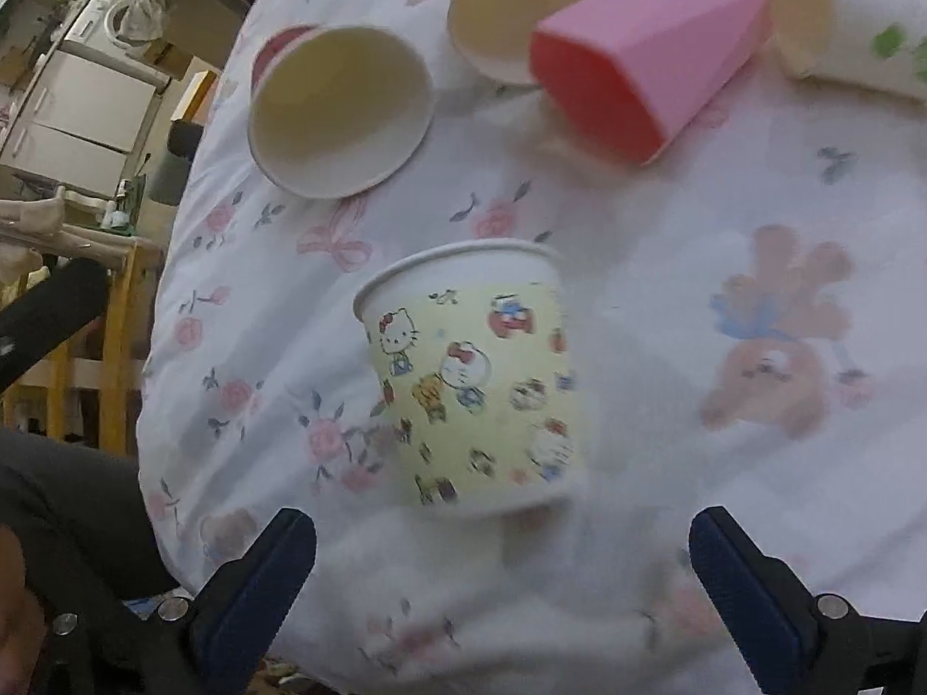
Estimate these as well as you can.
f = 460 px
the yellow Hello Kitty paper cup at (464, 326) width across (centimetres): 5.6
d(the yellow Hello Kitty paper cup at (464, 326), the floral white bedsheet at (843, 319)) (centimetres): 12.8
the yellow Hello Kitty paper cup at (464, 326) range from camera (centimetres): 11.8
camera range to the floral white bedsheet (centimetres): 12.4
